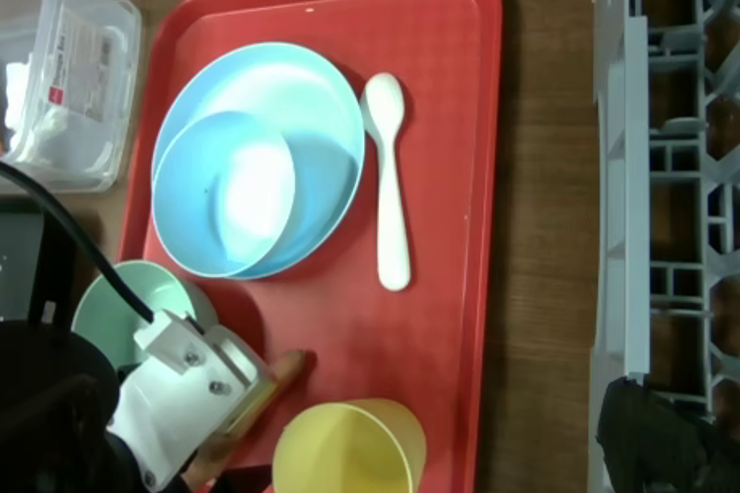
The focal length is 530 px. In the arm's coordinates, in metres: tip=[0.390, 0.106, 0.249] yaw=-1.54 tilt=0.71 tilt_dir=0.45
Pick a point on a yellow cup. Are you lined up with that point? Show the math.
Yellow cup: at (350, 451)
Going straight down, the gripper lands at: (483, 345)
Gap right in the picture ≈ -0.085 m
Gap up in the picture ≈ -0.068 m
Picture right, in the arm's axes = (cos(yaw), sin(yaw)) = (cos(-1.54), sin(-1.54)) = (0.031, -1.000)
Picture up, in the arm's axes = (-sin(yaw), cos(yaw)) = (1.000, 0.031)
Move = gap right · picture right + gap up · picture up = -0.085 · (0.031, -1.000) + (-0.068) · (1.000, 0.031) = (-0.071, 0.083) m
Goal = tip + move = (0.390, 0.106) + (-0.071, 0.083) = (0.319, 0.189) m
Distance to move = √((-0.071)² + 0.083²) = 0.109 m
Lined up (within 0.02 m)? 0.109 ≥ 0.02, so no
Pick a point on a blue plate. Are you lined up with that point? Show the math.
Blue plate: at (276, 82)
Going straight down, the gripper lands at: (483, 345)
Gap right in the picture ≈ -0.151 m
Gap up in the picture ≈ 0.197 m
Picture right, in the arm's axes = (cos(yaw), sin(yaw)) = (cos(-1.54), sin(-1.54)) = (0.031, -1.000)
Picture up, in the arm's axes = (-sin(yaw), cos(yaw)) = (1.000, 0.031)
Move = gap right · picture right + gap up · picture up = -0.151 · (0.031, -1.000) + 0.197 · (1.000, 0.031) = (0.192, 0.157) m
Goal = tip + move = (0.390, 0.106) + (0.192, 0.157) = (0.582, 0.263) m
Distance to move = √(0.192² + 0.157²) = 0.248 m
Lined up (within 0.02 m)? 0.248 ≥ 0.02, so no
